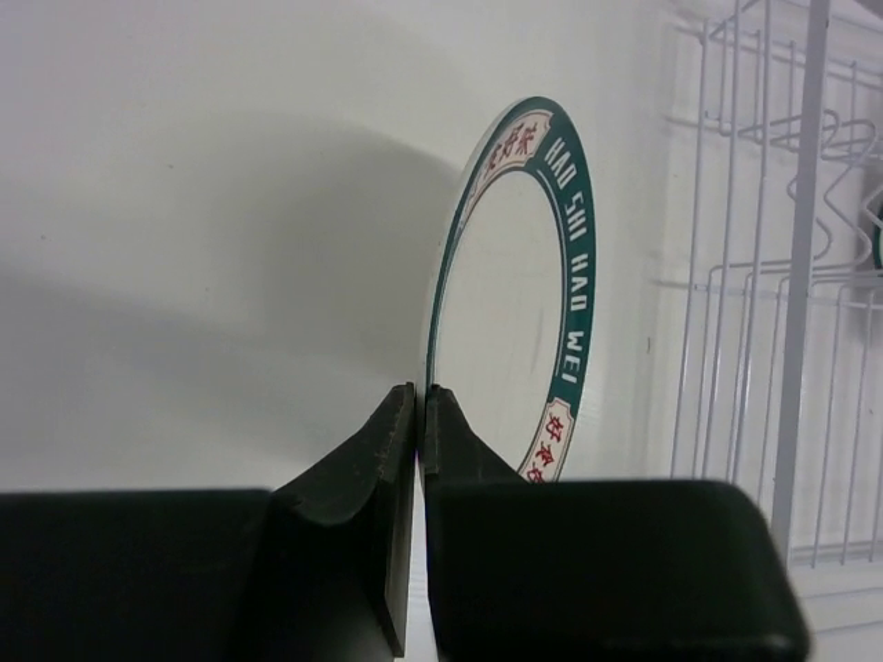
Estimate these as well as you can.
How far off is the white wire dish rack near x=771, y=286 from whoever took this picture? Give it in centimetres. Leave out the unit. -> 39.1
